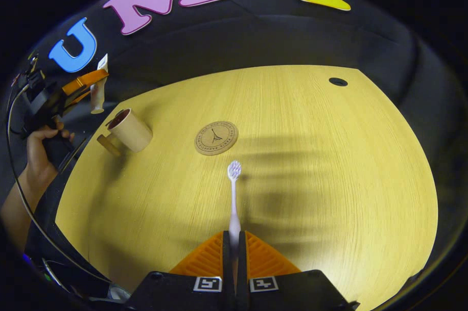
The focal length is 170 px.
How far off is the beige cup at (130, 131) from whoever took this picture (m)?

approx. 0.329 metres

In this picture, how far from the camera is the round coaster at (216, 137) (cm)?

approx. 32.5 centimetres

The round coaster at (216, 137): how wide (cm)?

approx. 9.3 centimetres

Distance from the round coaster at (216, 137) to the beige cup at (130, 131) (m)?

approx. 0.206 metres

